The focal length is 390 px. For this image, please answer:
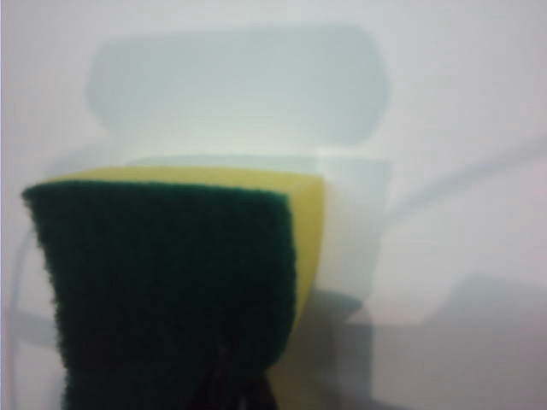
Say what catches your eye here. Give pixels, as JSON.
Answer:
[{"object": "sponge", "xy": [171, 281]}]

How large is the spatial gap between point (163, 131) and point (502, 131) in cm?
9.2

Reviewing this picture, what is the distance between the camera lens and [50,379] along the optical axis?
0.525 ft

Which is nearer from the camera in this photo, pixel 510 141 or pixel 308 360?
pixel 510 141

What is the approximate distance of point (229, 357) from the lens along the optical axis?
9.0 centimetres

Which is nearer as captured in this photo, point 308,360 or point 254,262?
point 254,262

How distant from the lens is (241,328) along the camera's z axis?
0.087 meters

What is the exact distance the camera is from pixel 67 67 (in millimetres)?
130

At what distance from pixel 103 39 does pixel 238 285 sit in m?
0.092

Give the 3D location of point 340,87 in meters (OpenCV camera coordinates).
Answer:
(0.016, -0.029, 0.098)

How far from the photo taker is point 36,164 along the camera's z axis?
143 millimetres

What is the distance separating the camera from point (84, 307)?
0.096 metres

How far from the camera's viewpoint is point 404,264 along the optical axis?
99 mm

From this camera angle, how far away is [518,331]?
92mm

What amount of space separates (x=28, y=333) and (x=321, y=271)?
0.131 meters

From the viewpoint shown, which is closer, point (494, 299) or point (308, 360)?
point (494, 299)

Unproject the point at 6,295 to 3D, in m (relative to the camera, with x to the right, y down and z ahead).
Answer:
(-0.114, 0.039, 0.163)
